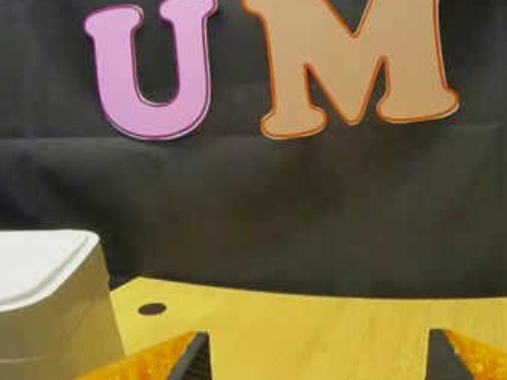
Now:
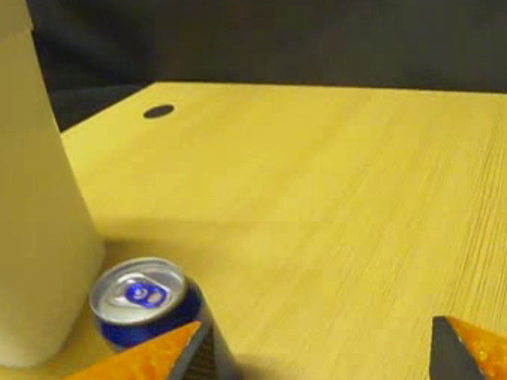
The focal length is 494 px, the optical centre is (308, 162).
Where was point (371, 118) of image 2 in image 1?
[351, 332]
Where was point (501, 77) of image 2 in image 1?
[454, 285]
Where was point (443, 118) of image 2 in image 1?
[411, 330]
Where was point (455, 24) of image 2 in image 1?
[416, 244]
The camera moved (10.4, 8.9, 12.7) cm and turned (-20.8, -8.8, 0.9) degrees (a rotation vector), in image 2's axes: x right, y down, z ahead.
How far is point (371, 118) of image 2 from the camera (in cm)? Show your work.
In image 1: (351, 332)
Lens distortion: too large to triangulate
Depth by eye ≈ 64.1 cm
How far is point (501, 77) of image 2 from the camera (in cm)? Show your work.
In image 1: (454, 285)
Lens distortion: too large to triangulate
Depth by eye ≈ 71.6 cm
